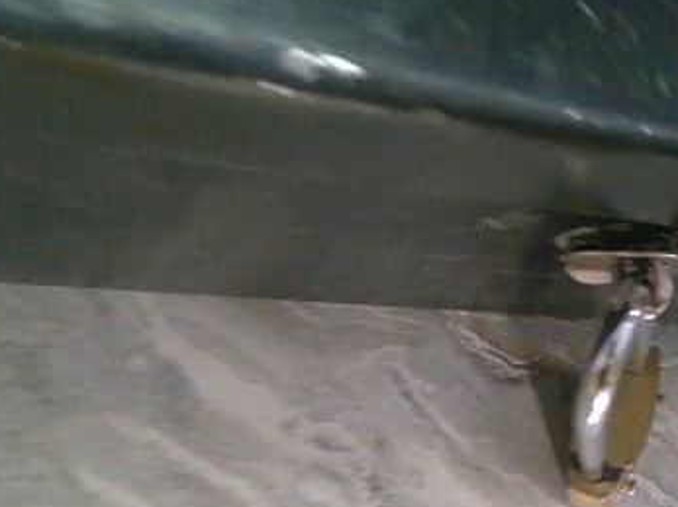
camera depth of the surface at (490, 312) = 15 cm.
measured depth of the surface at (234, 314) = 14 cm.
measured distance the surface at (400, 445) to the surface at (490, 312) = 3 cm.
further back: the surface at (400, 445) or the surface at (600, 269) = The surface at (400, 445).
